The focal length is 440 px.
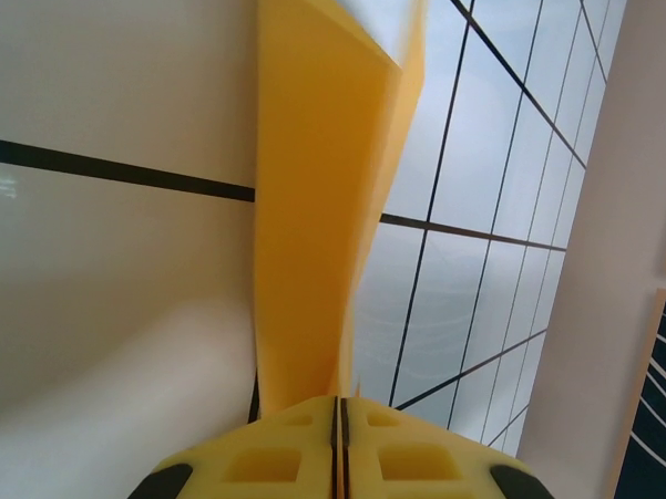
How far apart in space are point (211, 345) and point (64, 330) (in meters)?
0.04

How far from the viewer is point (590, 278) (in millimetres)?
558

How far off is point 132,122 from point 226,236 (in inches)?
1.51

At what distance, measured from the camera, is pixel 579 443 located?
561mm

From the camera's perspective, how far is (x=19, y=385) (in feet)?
0.29

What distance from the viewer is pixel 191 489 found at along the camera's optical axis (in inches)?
2.28

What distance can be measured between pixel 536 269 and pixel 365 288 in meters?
0.30

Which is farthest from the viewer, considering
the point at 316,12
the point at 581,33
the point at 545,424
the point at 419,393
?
the point at 545,424

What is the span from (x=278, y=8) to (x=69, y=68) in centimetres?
5.2

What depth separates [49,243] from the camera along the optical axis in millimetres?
87

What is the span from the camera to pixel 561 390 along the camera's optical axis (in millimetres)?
573

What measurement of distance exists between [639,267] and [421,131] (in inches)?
18.96

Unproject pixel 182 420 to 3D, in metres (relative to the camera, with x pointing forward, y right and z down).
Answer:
(0.123, -0.043, 0.049)

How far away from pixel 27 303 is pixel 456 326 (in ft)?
0.80

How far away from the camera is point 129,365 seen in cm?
10.6

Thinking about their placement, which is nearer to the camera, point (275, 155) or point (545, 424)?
point (275, 155)

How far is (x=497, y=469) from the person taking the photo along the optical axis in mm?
61

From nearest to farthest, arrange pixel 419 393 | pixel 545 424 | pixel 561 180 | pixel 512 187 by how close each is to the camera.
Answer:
pixel 419 393, pixel 512 187, pixel 561 180, pixel 545 424

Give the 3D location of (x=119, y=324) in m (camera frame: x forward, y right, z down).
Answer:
(0.103, -0.050, 0.018)

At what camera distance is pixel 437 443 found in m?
0.07

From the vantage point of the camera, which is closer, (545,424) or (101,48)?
(101,48)

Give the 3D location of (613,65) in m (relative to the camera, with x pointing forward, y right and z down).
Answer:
(0.550, 0.353, -0.232)
